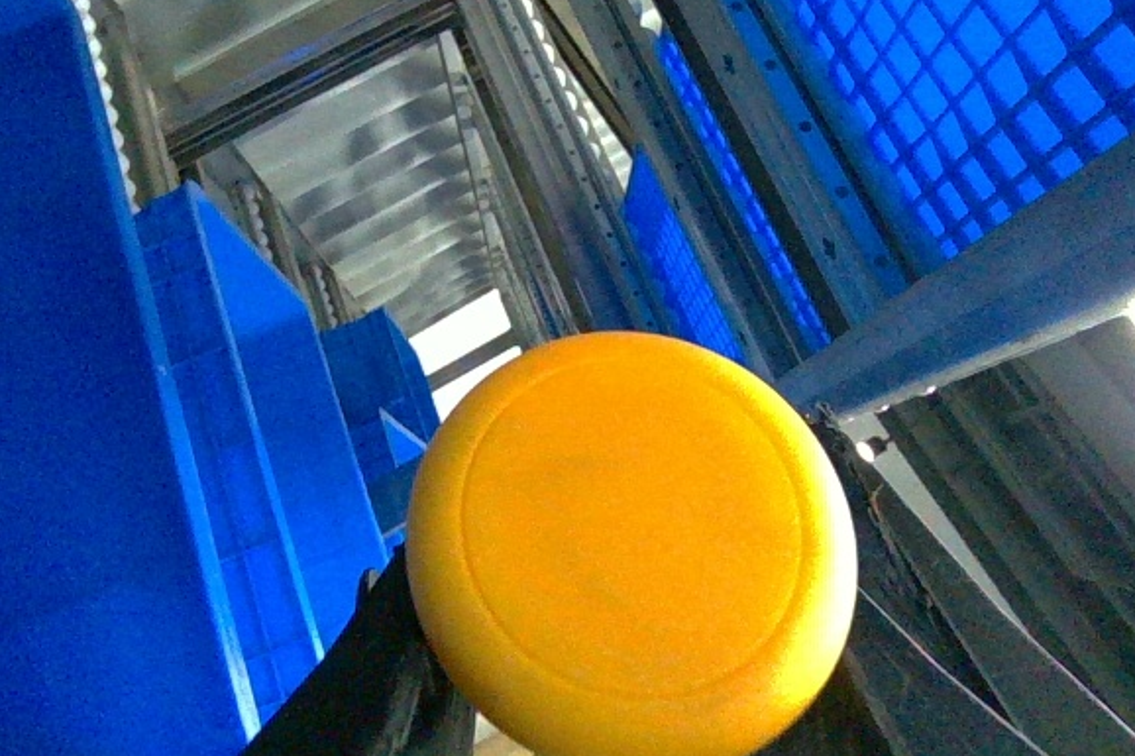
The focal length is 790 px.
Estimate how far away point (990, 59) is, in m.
0.277
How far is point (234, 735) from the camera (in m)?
0.338
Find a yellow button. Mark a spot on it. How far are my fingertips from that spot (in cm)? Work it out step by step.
Where the fingertips would meet: at (581, 492), depth ≈ 10.2 cm
Yellow button: at (641, 554), depth ≈ 6.4 cm
Forward = object depth - fingertip depth = 6.4 - 10.2 = -3.8 cm
Right of the fingertips ≈ 0.2 cm
Down from the fingertips ≈ -0.3 cm
Straight-line distance = √(forward² + right² + down²) = √((-3.8)² + 0.2² + (-0.3)²) = 3.8 cm
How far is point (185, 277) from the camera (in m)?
0.567
